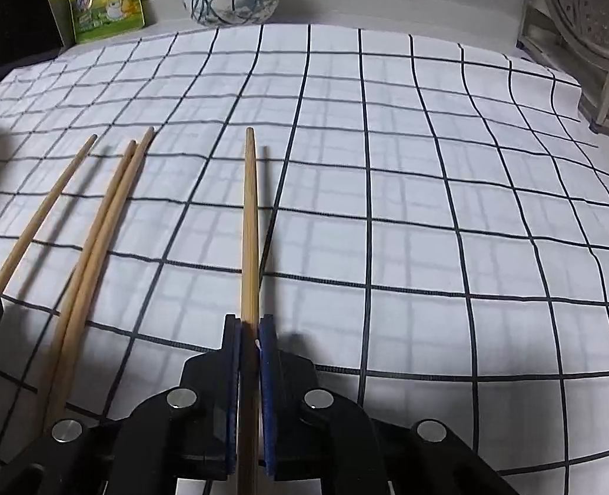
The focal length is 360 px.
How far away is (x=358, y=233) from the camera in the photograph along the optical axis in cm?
17.2

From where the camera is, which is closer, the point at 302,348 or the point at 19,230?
the point at 302,348

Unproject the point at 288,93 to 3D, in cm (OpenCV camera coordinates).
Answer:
(-1.0, -11.6, 25.6)

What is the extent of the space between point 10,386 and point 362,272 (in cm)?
16.9

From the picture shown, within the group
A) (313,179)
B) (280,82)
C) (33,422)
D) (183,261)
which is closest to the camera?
(33,422)

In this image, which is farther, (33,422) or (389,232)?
(389,232)

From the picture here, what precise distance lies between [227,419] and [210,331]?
0.070 meters

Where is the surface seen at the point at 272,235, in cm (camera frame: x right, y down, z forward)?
(-1.5, -0.6, 17.1)

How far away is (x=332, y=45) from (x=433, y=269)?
23.4cm

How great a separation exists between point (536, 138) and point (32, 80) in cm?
53.1

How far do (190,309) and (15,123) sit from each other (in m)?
0.301

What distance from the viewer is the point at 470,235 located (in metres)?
0.172

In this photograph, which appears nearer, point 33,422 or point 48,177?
point 33,422

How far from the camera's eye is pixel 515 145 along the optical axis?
0.222 m

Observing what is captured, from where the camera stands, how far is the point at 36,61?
0.396 meters

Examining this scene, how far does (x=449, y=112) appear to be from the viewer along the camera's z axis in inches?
9.68

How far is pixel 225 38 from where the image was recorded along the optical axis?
1.001 feet

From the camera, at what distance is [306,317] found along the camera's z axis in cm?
14.4

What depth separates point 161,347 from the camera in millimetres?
134

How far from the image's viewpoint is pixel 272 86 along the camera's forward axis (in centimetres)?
26.5

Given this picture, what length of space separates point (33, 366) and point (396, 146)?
0.232 meters

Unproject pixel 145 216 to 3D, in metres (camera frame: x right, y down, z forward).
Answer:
(-0.084, -0.017, 0.178)

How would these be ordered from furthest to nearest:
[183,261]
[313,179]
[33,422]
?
1. [313,179]
2. [183,261]
3. [33,422]
